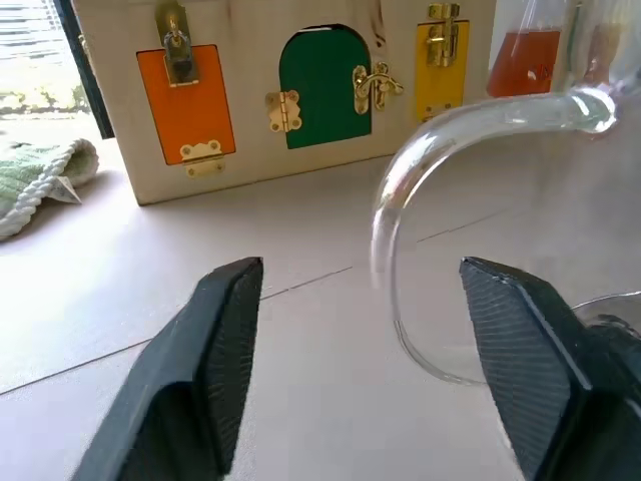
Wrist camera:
Question: Give the depth of point (162, 83) relative to the camera.
1. 24 cm
2. 48 cm
Answer: 1

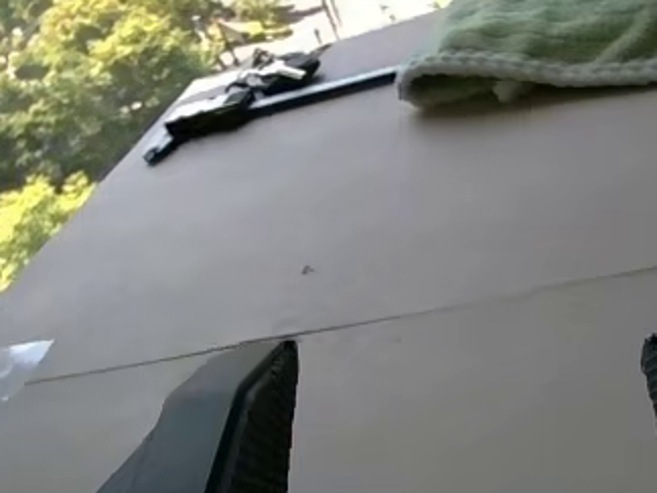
Question: Give the depth of point (102, 343) relative to the camera.
1. 54 cm
2. 76 cm
3. 38 cm
Answer: 3

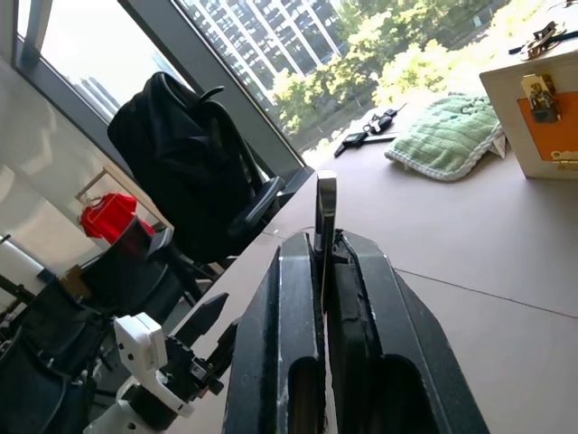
Question: Give the depth of point (302, 250) relative to the camera.
1. 8 cm
2. 5 cm
Answer: 1

